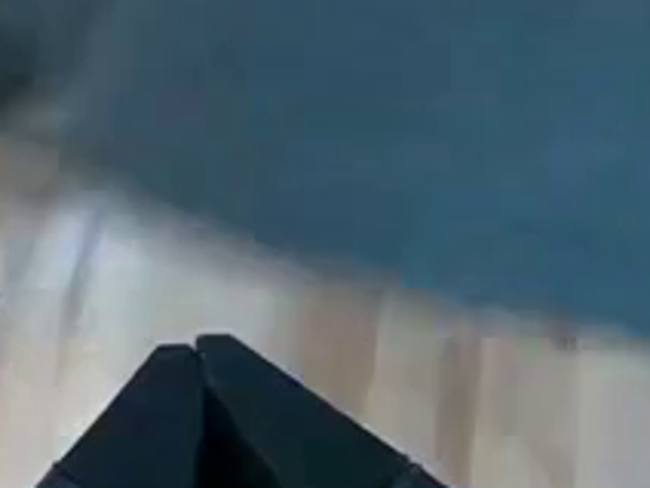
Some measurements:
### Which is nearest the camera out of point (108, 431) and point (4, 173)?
Point (108, 431).

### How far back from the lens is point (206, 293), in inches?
12.9 in.

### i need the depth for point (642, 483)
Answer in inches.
15.7 in.

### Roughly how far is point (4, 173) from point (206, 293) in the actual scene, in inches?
3.0 in.

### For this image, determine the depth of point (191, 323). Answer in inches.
12.6 in.

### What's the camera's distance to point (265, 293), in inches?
13.3 in.

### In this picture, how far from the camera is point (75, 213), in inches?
12.2 in.

